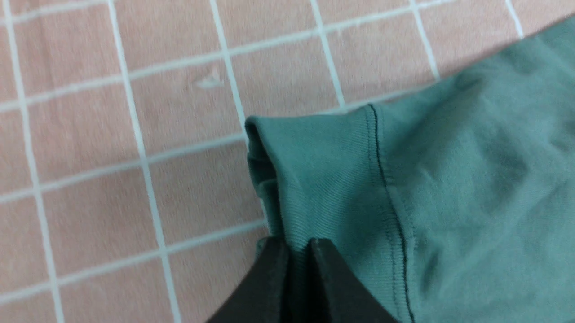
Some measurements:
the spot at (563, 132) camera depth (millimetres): 182
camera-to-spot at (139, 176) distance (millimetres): 181
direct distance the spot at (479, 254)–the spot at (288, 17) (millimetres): 137
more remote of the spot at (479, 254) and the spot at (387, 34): spot at (387, 34)
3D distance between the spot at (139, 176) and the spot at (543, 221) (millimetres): 176
